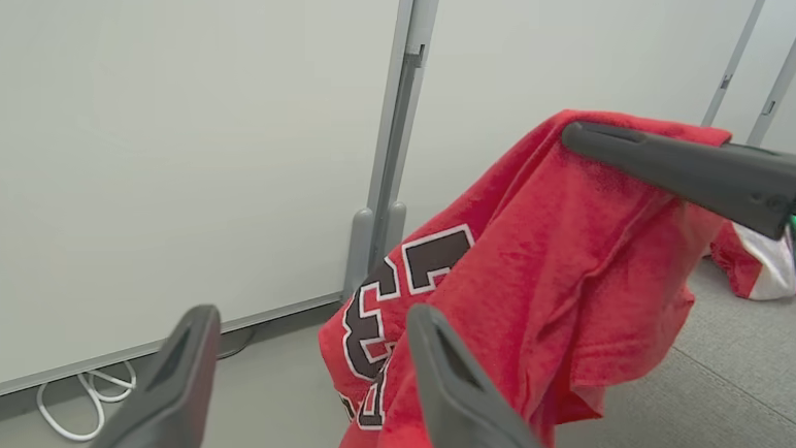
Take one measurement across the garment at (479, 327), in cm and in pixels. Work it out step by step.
Physical size ≈ 12.4 cm
Edges: (381, 264), (601, 406)
Size in the image = sqrt((601 - 381)^2 + (406 - 264)^2) = 262 px
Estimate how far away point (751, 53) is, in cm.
124.5
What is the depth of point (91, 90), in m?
0.55
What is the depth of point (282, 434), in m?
0.73
